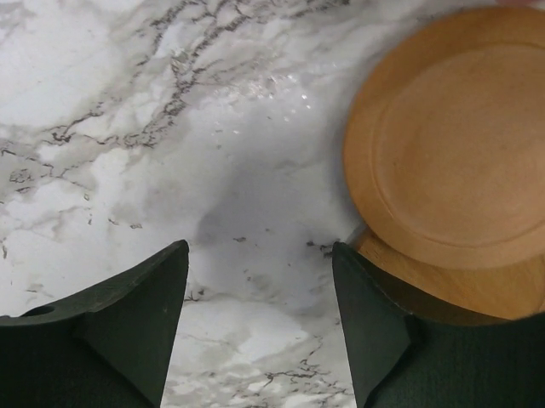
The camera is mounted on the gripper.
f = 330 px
Measured from the camera, pixel (x=65, y=48) is 137mm away.
The distance between the lens and pixel (x=82, y=362) is 67mm.
Of pixel (x=140, y=93) and pixel (x=427, y=38), the camera is farther from pixel (x=140, y=93).
Measured point to point, pixel (x=427, y=38) and pixel (x=65, y=48) are 141mm apart.
From the lens, pixel (x=215, y=63) is about 129mm away.
The z-distance from the camera to pixel (x=316, y=199) is 144mm.
Pixel (x=524, y=268) lies at roughly 130mm from the camera.
